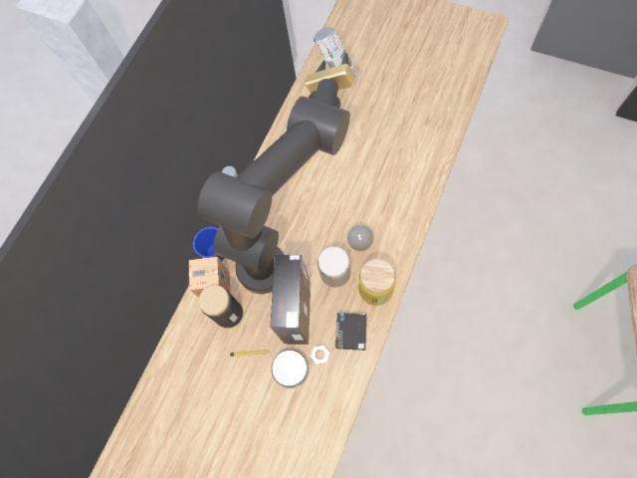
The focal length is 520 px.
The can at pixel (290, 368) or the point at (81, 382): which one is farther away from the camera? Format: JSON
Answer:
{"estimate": "point at (81, 382)"}
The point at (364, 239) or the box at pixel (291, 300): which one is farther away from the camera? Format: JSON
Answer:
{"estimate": "point at (364, 239)"}
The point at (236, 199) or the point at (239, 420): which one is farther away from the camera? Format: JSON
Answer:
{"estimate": "point at (239, 420)"}
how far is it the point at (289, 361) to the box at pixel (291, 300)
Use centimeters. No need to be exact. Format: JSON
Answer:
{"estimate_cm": 21}
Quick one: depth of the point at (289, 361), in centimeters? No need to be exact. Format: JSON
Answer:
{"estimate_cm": 119}
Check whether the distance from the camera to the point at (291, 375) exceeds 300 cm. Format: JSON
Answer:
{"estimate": false}
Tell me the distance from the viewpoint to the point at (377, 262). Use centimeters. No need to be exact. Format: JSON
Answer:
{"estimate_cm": 117}
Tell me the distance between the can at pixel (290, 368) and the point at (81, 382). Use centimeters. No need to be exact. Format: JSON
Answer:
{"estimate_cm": 72}
